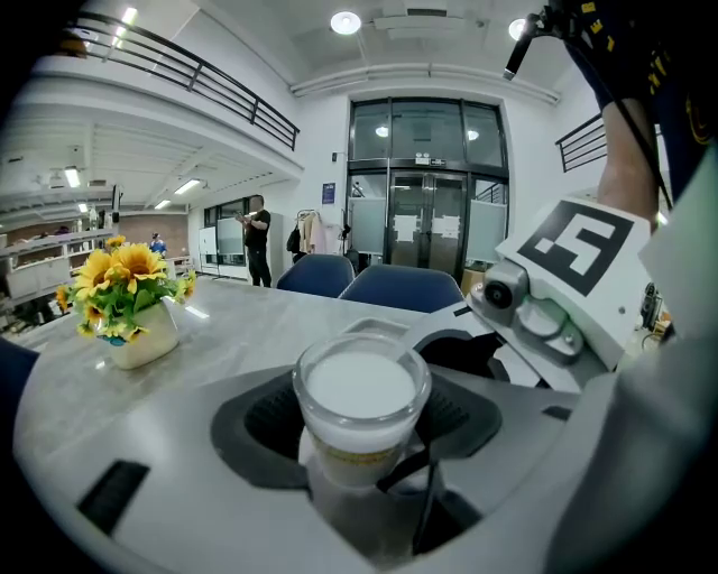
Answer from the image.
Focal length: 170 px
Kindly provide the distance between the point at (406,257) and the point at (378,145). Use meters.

2.63

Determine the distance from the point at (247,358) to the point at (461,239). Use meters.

3.87

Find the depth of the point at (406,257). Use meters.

3.54

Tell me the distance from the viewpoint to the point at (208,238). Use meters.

4.21

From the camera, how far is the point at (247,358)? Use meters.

0.20

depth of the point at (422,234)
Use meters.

3.35

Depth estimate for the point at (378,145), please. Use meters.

3.15

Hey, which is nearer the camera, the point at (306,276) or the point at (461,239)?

point at (306,276)

